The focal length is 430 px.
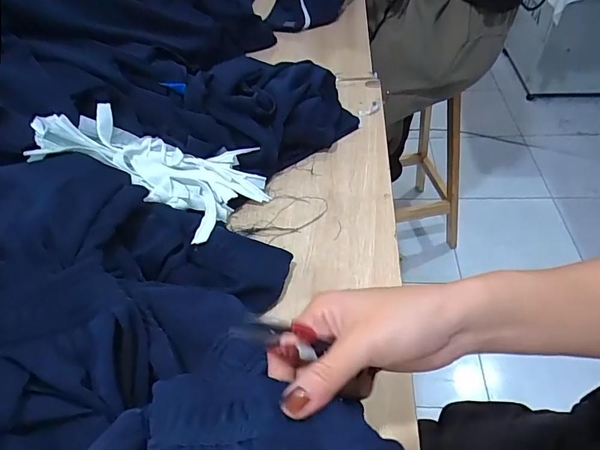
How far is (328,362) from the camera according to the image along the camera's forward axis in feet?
0.800

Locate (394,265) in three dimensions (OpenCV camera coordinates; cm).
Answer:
(10.6, 4.5, 48.5)

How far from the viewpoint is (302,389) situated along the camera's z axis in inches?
9.44

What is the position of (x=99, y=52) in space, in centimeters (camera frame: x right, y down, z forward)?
(-26.9, -23.1, 57.9)

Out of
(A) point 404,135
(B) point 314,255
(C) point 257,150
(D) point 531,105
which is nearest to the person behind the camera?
(B) point 314,255

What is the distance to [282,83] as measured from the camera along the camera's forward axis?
1.992 feet

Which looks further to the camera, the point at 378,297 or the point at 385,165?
the point at 385,165

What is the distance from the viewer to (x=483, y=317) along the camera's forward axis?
269 mm

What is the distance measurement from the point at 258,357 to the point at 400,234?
1339 mm

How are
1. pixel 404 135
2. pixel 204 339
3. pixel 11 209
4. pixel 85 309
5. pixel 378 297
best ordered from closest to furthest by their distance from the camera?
pixel 378 297, pixel 85 309, pixel 204 339, pixel 11 209, pixel 404 135

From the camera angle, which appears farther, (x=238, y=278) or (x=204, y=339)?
(x=238, y=278)

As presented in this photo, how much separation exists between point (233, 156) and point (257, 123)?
5.5 cm

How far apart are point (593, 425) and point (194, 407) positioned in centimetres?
32.2

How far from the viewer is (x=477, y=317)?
0.267 metres

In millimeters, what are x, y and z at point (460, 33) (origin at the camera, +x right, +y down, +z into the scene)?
(334, -398, 898)

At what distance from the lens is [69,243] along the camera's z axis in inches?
15.34

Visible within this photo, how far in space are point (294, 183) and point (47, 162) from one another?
0.951 ft

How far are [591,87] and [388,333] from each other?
2.161m

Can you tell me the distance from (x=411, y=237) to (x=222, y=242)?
1.148 meters

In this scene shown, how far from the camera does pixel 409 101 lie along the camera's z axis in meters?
0.963

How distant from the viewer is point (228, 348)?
12.93 inches

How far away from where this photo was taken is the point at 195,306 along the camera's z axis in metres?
0.390

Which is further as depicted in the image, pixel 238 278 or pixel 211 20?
pixel 211 20
